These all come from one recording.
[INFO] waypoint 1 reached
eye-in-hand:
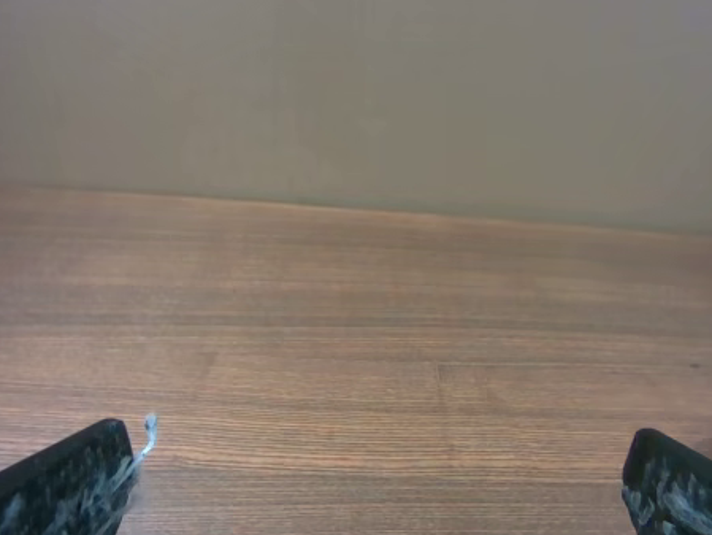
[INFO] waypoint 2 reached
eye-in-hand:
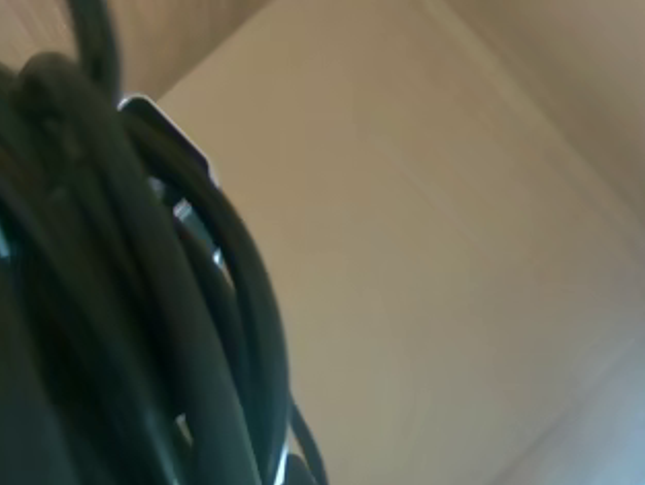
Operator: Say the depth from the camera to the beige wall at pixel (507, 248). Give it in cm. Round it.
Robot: about 88cm
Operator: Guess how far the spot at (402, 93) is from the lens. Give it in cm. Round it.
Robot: about 87cm
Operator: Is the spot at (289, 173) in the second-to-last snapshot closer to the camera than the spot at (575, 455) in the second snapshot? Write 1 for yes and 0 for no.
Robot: 1
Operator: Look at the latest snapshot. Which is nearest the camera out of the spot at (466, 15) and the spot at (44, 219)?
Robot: the spot at (44, 219)
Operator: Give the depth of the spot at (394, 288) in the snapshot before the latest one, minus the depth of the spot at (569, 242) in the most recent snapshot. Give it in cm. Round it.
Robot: -42cm
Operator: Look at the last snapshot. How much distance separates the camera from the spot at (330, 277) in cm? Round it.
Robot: about 85cm
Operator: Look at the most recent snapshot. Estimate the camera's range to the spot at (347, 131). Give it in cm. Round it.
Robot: about 86cm
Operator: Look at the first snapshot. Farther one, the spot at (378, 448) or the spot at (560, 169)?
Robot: the spot at (560, 169)
